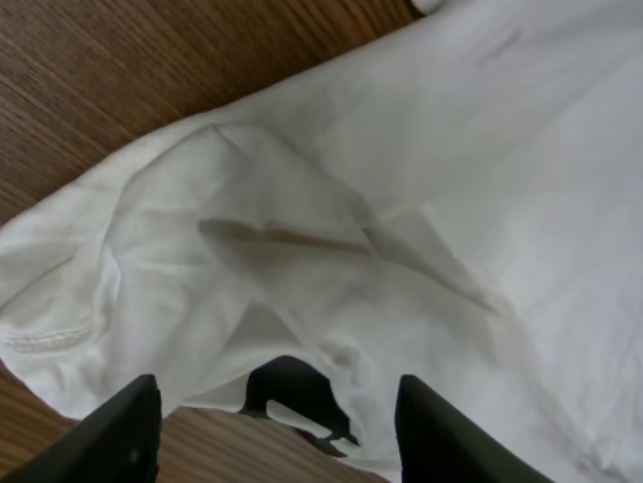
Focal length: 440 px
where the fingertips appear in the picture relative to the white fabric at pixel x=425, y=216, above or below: Below.
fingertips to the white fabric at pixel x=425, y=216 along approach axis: 8.3 centimetres.
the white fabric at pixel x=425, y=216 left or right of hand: Right.
